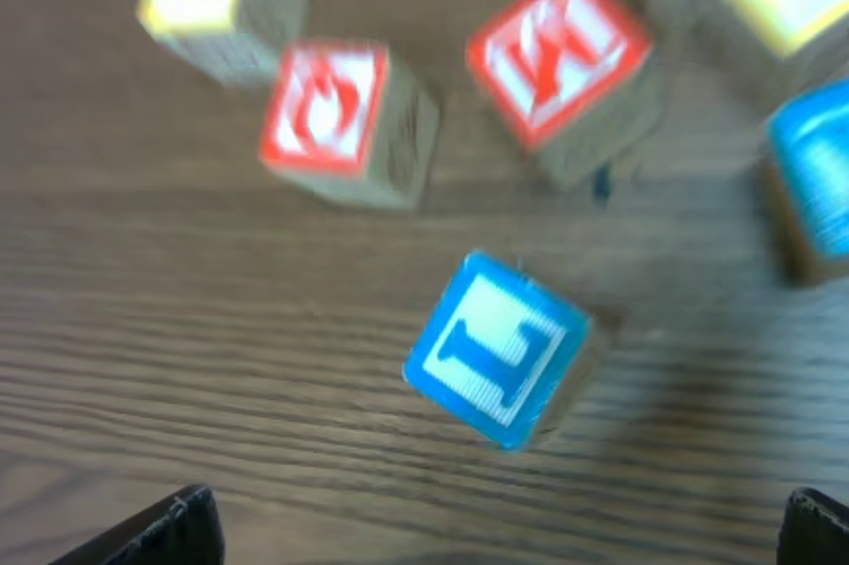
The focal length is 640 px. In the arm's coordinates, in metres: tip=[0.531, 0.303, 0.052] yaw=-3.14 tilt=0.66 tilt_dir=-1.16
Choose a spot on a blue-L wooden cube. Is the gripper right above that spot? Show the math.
Blue-L wooden cube: at (508, 350)
Spot straight below the gripper: (568, 479)
Offset right in the image ≈ -0.005 m
Offset up in the image ≈ 0.028 m
Image right, in the arm's axes = (cos(yaw), sin(yaw)) = (cos(-3.14), sin(-3.14)) = (-1.000, -0.002)
Image up, in the arm's axes = (-sin(yaw), cos(yaw)) = (0.002, -1.000)
Move = offset right * image right + offset up * image up = -0.005 * (-1.000, -0.002) + 0.028 * (0.002, -1.000) = (0.005, -0.028) m
Goal = tip + move = (0.531, 0.303) + (0.005, -0.028) = (0.536, 0.275) m
Distance to move = sqrt(0.005^2 + (-0.028)^2) = 0.028 m
Lined up (within 0.02 m)? 0.028 >= 0.02, so no
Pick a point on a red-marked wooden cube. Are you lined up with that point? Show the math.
Red-marked wooden cube: at (355, 114)
Spot straight below the gripper: (568, 479)
Offset right in the image ≈ -0.042 m
Offset up in the image ≈ 0.082 m
Image right, in the arm's axes = (cos(yaw), sin(yaw)) = (cos(-3.14), sin(-3.14)) = (-1.000, -0.002)
Image up, in the arm's axes = (-sin(yaw), cos(yaw)) = (0.002, -1.000)
Move = offset right * image right + offset up * image up = -0.042 * (-1.000, -0.002) + 0.082 * (0.002, -1.000) = (0.042, -0.082) m
Goal = tip + move = (0.531, 0.303) + (0.042, -0.082) = (0.573, 0.221) m
Distance to move = sqrt(0.042^2 + (-0.082)^2) = 0.092 m
Lined up (within 0.02 m)? 0.092 >= 0.02, so no
